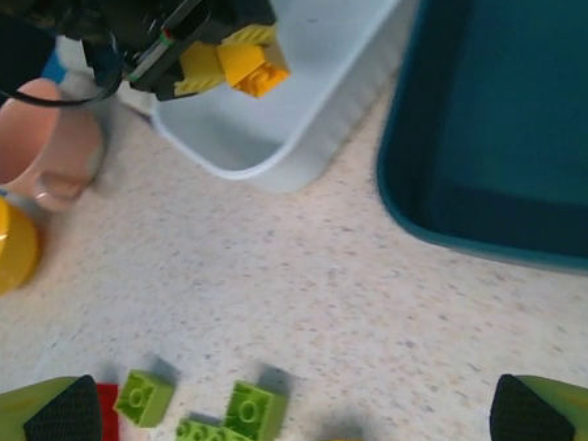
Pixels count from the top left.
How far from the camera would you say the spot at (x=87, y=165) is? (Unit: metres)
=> About 0.51 metres.
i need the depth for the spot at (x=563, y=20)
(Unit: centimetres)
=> About 33 centimetres.
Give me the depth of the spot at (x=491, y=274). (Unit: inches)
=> About 12 inches.
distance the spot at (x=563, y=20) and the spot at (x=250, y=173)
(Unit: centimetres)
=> About 23 centimetres.
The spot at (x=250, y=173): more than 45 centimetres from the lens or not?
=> No.
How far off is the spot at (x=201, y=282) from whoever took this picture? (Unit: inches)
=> About 16 inches.
